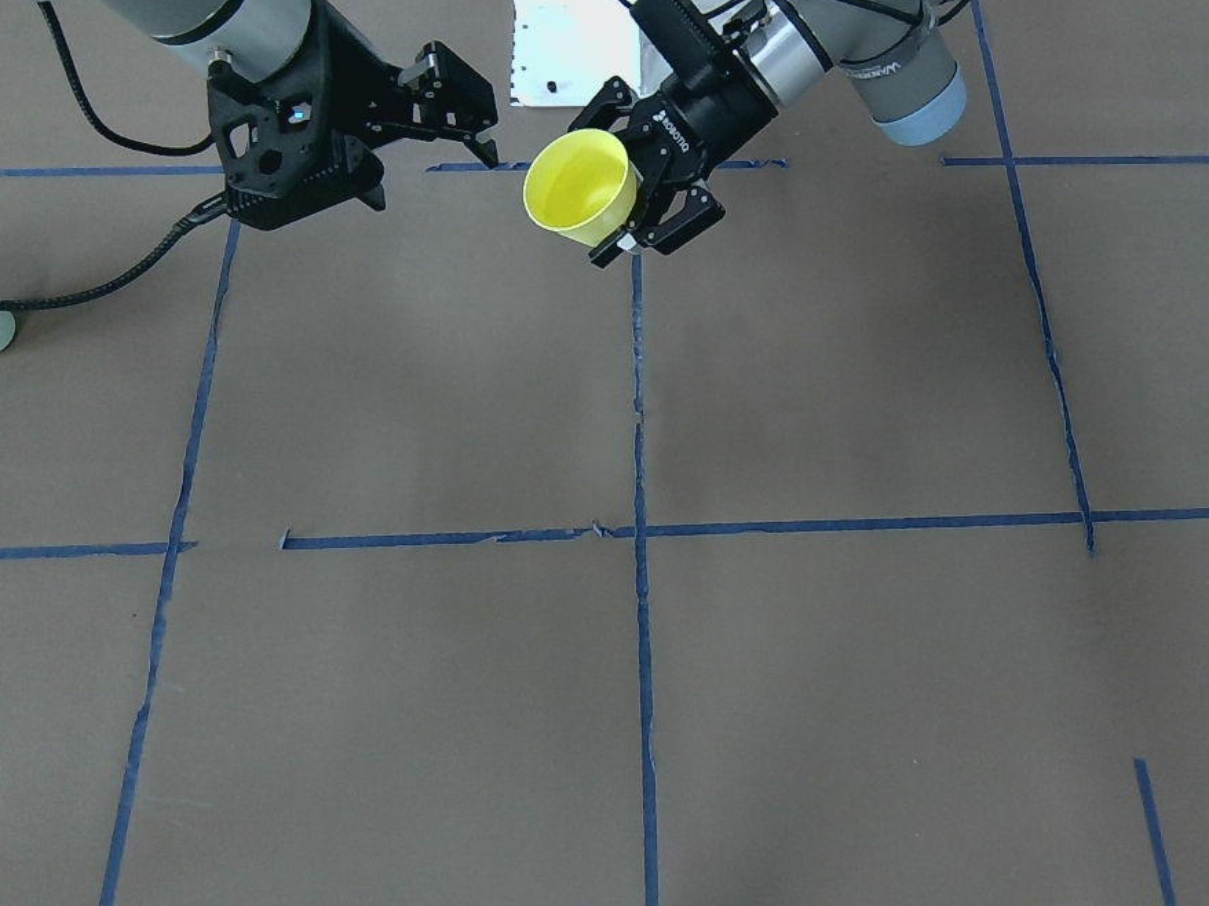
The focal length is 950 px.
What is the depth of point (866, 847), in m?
0.736
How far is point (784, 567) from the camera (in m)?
0.824
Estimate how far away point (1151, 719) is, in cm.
78.4
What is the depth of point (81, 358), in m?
0.878
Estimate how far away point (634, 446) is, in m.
0.866
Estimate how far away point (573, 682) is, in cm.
78.1
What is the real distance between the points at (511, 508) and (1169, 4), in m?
0.964
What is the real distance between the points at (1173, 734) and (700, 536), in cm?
42.3
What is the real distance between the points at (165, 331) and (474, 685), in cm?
45.1
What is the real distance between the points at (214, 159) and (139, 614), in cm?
46.3
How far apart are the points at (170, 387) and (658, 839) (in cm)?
59.4
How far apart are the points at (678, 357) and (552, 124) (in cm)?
30.6
